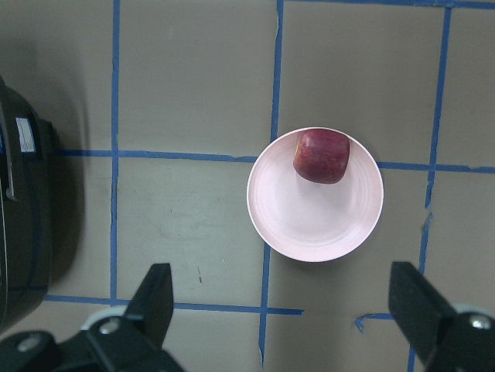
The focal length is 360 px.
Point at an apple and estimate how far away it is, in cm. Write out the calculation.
Position in the image: (322, 151)
Opposite edges: (295, 150), (347, 161)
Apparent size = √((347 - 295)² + (161 - 150)²) = 53 px
True size ≈ 6.9 cm
Distance = focal length · true size / apparent size = 360 · 6.9 / 53 = 46.9 cm
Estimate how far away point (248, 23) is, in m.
0.53
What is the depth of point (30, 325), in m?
0.58
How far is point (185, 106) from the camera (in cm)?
54.4
